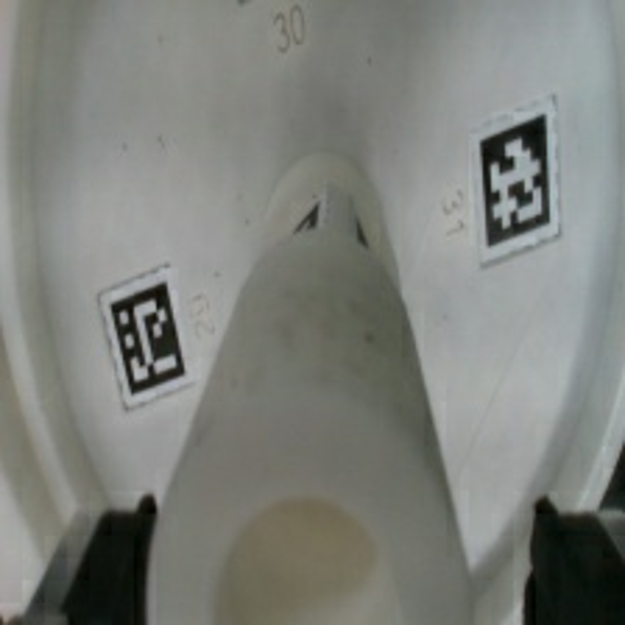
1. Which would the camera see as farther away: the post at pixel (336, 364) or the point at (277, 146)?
the point at (277, 146)
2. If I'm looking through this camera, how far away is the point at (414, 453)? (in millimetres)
~54 millimetres
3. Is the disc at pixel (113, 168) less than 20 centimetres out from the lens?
yep
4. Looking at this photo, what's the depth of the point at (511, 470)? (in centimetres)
~16.1 centimetres
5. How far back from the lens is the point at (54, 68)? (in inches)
~5.3 inches
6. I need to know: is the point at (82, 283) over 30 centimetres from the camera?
nope
